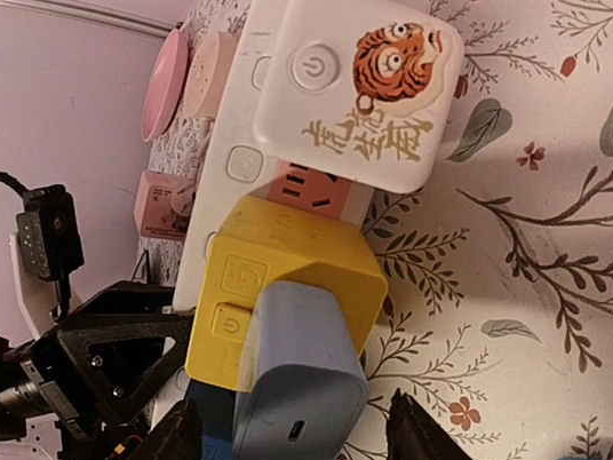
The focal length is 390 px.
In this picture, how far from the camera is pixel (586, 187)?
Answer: Approx. 10.8 cm.
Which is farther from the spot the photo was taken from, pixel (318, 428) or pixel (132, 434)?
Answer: Pixel (132, 434).
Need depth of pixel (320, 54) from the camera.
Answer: Approx. 9.8 cm.
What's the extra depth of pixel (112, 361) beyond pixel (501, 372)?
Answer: Approx. 6.1 cm.
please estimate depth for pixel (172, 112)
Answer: Approx. 55.1 cm.
